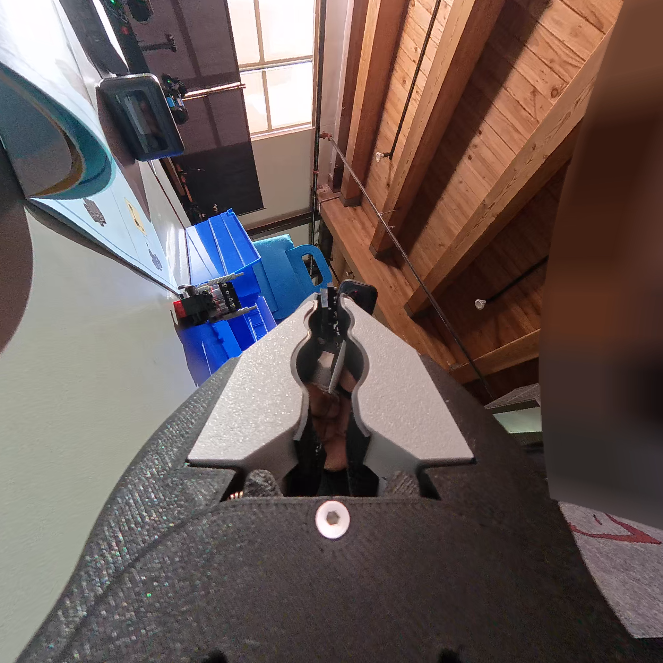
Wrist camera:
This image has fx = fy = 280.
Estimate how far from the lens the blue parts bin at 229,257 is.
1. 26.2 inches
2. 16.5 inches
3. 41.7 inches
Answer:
2. 16.5 inches
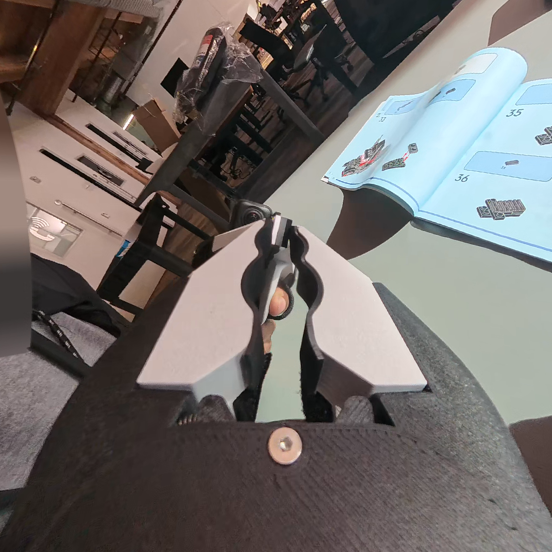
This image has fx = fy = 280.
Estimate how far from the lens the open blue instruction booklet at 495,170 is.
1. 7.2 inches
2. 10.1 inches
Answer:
1. 7.2 inches
